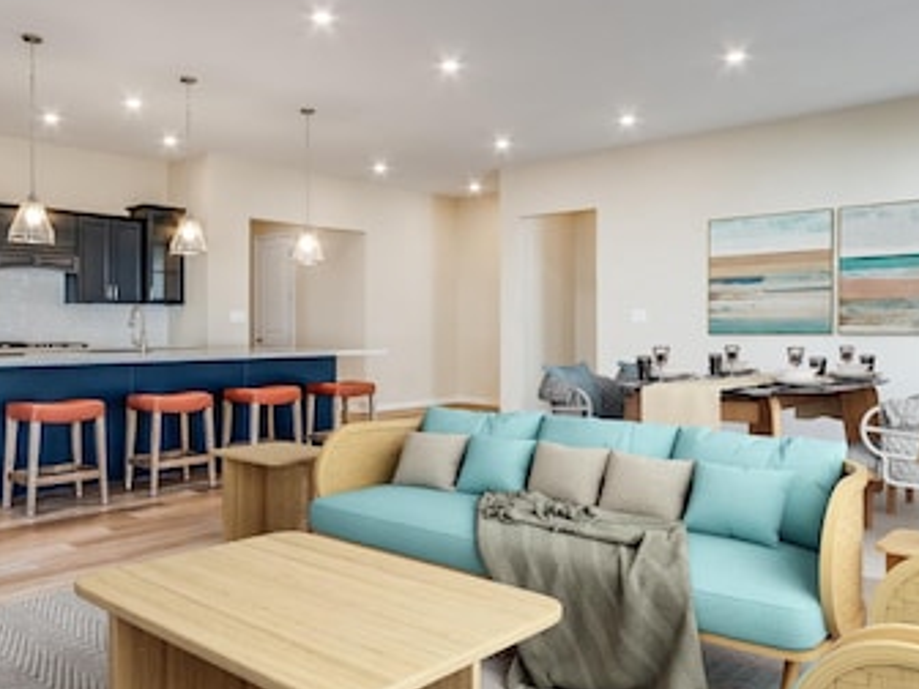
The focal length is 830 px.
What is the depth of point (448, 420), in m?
3.793
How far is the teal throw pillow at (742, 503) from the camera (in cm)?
279.9
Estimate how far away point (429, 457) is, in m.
3.579
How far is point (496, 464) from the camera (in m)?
3.420
